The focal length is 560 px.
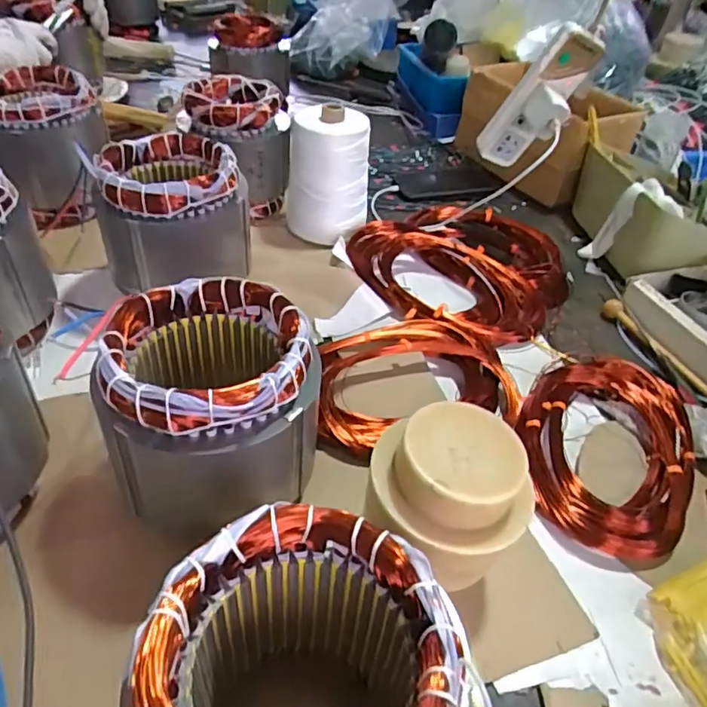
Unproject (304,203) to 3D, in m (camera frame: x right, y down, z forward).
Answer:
(-0.067, -0.206, 0.773)

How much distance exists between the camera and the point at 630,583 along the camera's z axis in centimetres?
45.0

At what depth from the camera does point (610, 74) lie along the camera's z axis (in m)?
1.05

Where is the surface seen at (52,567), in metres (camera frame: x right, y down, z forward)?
(-0.227, 0.161, 0.425)

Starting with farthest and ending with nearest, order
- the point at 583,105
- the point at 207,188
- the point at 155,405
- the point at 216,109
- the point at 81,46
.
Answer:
the point at 81,46
the point at 583,105
the point at 216,109
the point at 207,188
the point at 155,405

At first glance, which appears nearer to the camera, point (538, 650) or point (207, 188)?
point (538, 650)

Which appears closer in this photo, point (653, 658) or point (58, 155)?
point (653, 658)

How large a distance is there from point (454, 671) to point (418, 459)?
148mm

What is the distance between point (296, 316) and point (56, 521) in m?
0.25

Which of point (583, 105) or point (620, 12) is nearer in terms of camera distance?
point (583, 105)

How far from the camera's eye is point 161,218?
21.83 inches

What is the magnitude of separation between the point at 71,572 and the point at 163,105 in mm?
946

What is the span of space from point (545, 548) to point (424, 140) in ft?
3.06

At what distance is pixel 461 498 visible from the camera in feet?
1.14

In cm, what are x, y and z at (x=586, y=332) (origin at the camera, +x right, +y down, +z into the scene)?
(29.1, -2.7, 70.1)

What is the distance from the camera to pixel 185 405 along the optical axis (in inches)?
13.32

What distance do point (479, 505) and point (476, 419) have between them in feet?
0.22

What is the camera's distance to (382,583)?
28.7 centimetres

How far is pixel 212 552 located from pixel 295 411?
0.13m

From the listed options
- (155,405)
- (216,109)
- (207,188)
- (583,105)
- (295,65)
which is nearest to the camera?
(155,405)

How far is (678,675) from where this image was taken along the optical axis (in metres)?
0.40

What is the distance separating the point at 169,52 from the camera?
140.7cm

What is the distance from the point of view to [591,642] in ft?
1.35
